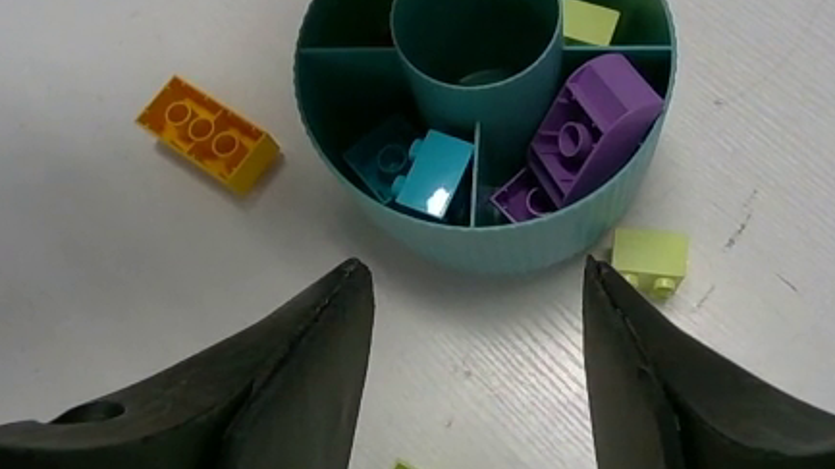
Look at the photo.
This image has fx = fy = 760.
(1) If the left half of the photo were blacked out, could you still see the long yellow-orange brick located at (209, 136)?
Solution: No
(2) Turn the picture a full 360 degrees. Is the pale green brick located at (650, 261) now to the left or right of the long yellow-orange brick located at (209, 136)?
Solution: Right
(3) Suppose the image is a map with north at the top. Is the pale green brick located at (650, 261) north of the long yellow-orange brick located at (209, 136)?
Solution: No
